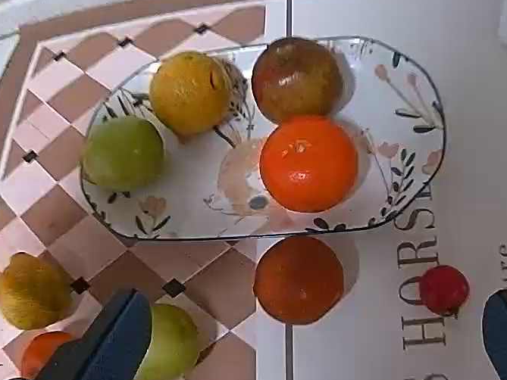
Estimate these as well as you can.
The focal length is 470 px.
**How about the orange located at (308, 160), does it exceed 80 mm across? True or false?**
False.

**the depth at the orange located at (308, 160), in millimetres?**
Around 289 mm.

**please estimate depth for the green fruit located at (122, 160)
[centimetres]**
Close to 31.4 cm.

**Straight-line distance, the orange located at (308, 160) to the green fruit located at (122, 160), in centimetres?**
roughly 13.5 cm

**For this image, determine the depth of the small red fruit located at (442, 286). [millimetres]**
I'd say 277 mm.

